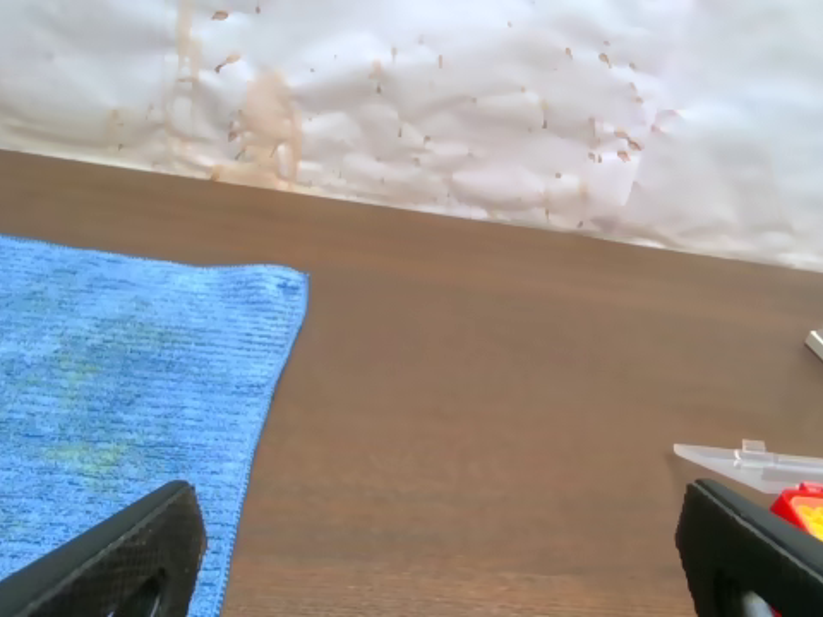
Q1. how far is the hand from the blue cloth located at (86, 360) at the finger tips
I need it in centimeters. Reply in plain English.
A1. Right now, the blue cloth is 30.7 cm from the gripper tips.

